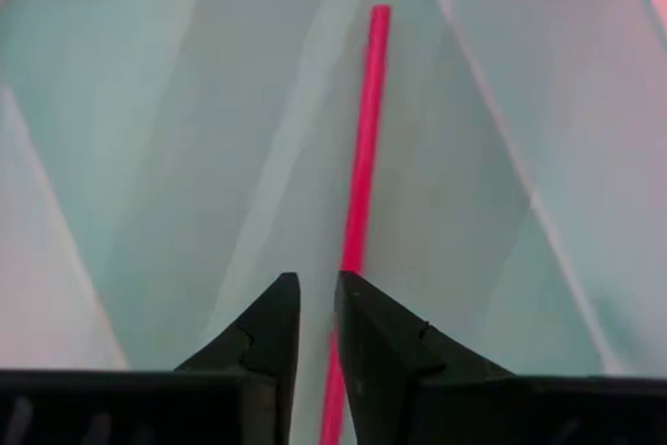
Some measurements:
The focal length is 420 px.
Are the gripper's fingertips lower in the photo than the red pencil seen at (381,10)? yes
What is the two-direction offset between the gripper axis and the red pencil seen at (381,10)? 2.6 centimetres right, then 7.5 centimetres up
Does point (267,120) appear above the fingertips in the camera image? yes
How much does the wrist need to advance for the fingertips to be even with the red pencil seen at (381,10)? 7.0 centimetres
